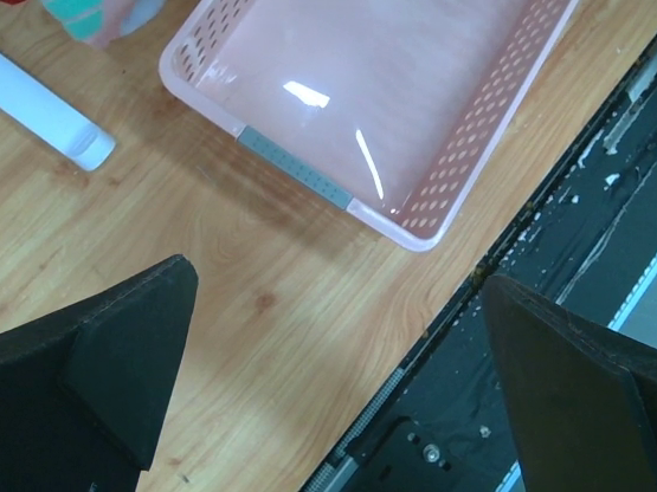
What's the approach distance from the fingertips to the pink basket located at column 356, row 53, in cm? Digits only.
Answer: 29
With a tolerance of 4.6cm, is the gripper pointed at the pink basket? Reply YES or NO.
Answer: NO
